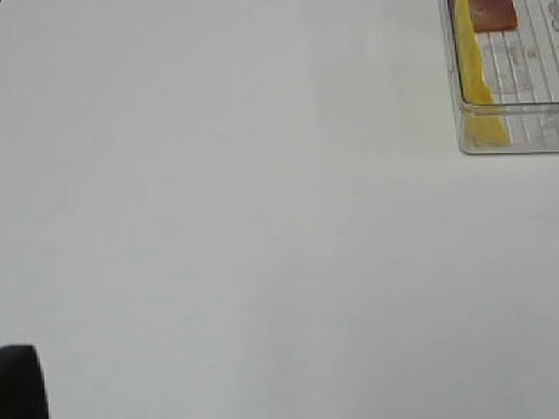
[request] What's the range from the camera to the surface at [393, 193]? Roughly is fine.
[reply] The surface at [393, 193] is at a depth of 43 cm.
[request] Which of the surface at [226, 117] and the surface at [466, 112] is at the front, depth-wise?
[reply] The surface at [226, 117] and the surface at [466, 112] differ in depth, and the closer of them is the surface at [466, 112].
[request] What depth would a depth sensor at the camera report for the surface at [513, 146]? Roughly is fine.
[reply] The image puts the surface at [513, 146] at a depth of 44 cm.
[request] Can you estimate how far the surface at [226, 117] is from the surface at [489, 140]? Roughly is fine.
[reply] A straight line from the surface at [489, 140] to the surface at [226, 117] would be 17 cm long.
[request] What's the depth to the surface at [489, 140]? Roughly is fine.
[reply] The estimated depth of the surface at [489, 140] from the camera is 44 cm.
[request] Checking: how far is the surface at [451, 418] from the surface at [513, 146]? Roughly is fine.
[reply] distance from the surface at [451, 418] to the surface at [513, 146] is roughly 18 cm
